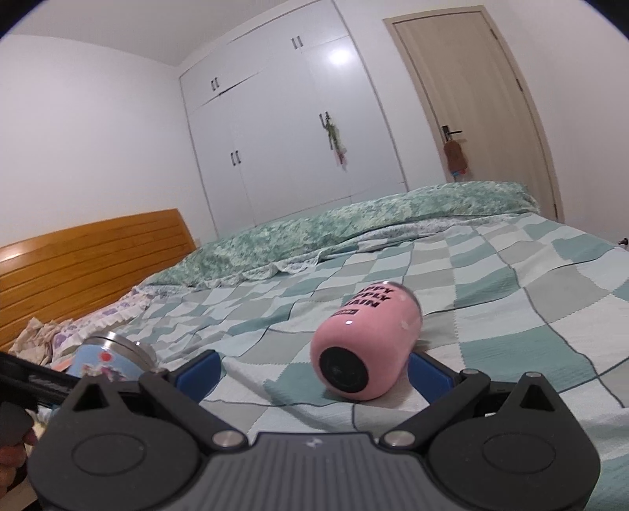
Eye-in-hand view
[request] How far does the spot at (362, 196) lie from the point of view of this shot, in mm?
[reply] Depth: 2091 millimeters.
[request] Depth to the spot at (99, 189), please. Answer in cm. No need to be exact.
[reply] It's about 148 centimeters away.
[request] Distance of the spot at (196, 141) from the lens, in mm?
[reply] 2402 millimeters or so.
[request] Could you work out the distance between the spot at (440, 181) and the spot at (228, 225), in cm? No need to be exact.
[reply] About 182 centimeters apart.
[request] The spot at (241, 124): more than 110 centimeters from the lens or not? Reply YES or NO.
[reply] YES
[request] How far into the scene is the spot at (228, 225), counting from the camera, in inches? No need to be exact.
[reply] It's about 100 inches away.
